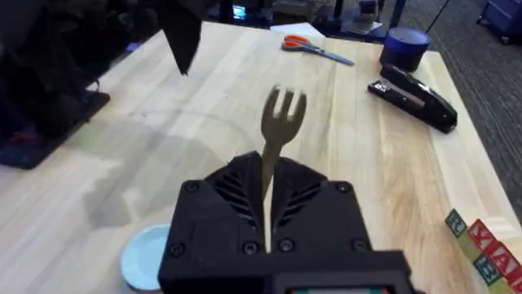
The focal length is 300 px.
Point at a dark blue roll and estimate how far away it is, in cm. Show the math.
Location: (406, 42)
Opposite edges: (384, 42), (423, 53)
Size in the image = √((423 − 384)² + (53 − 42)²) = 41 px
True size ≈ 9.1 cm
Depth = focal length × true size ÷ size in the image = 300 × 9.1 ÷ 41 = 66.6 cm
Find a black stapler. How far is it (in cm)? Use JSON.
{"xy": [421, 102], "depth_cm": 57.8}
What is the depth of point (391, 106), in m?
0.610
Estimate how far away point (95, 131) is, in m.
0.514
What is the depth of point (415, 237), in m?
0.386
